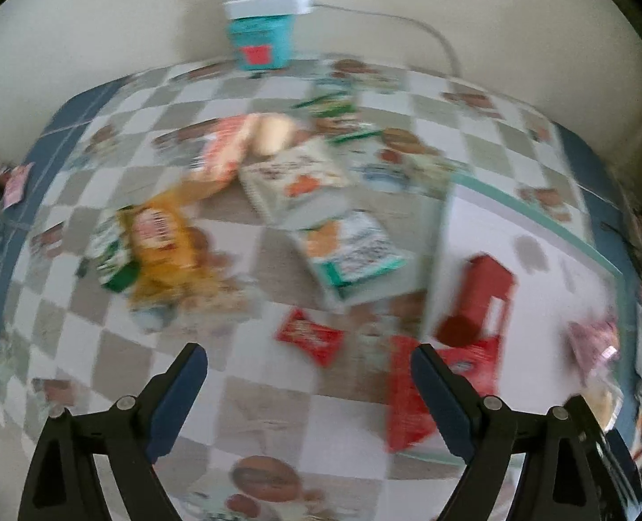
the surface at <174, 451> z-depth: 15 cm
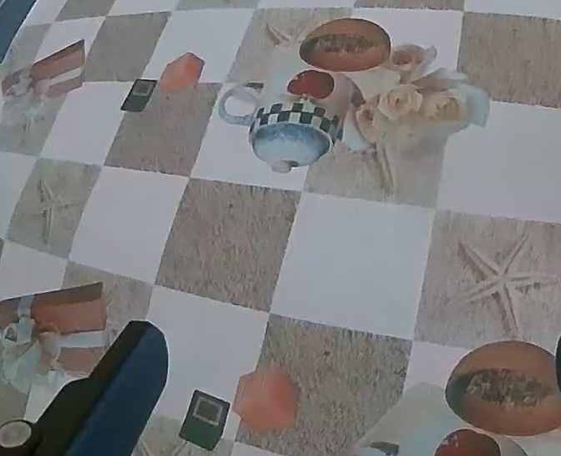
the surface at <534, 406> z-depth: 18 cm
